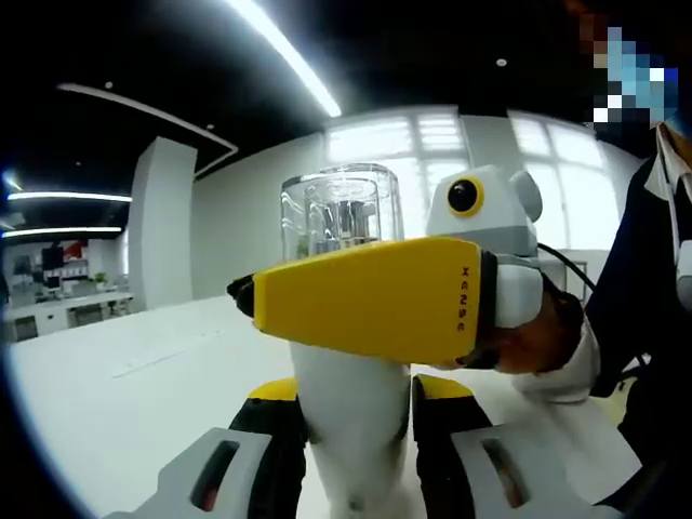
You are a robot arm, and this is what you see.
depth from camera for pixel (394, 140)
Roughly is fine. 2.35 m
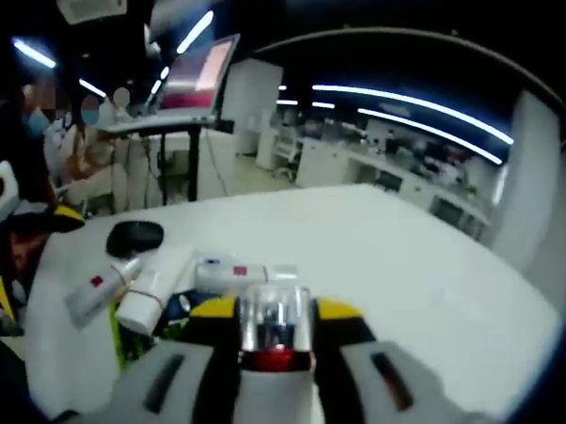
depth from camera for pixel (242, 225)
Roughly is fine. 0.37 m
